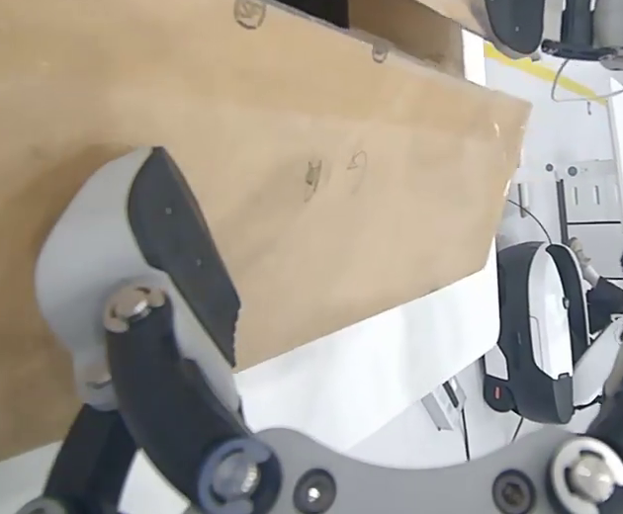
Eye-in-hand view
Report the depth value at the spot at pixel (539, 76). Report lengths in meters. ~2.63 metres.
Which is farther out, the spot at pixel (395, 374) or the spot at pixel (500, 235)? The spot at pixel (500, 235).
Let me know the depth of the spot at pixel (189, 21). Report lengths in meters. ~0.12 metres.
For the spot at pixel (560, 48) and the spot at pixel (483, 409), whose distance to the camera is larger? The spot at pixel (483, 409).
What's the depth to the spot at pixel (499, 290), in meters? ~1.86 metres.
